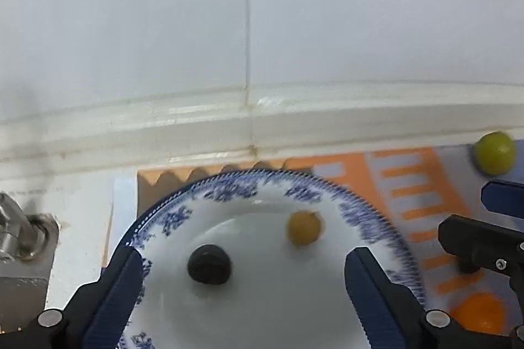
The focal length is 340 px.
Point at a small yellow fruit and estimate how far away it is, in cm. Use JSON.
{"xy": [305, 228], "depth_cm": 23.5}
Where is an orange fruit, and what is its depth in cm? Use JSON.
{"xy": [479, 312], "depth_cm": 16.7}
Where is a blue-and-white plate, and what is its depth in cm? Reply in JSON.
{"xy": [379, 230], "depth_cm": 24.3}
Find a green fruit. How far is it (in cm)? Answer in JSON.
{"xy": [494, 151], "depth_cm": 27.7}
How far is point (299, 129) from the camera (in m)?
0.320
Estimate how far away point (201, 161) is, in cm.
31.3
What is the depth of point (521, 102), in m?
0.338
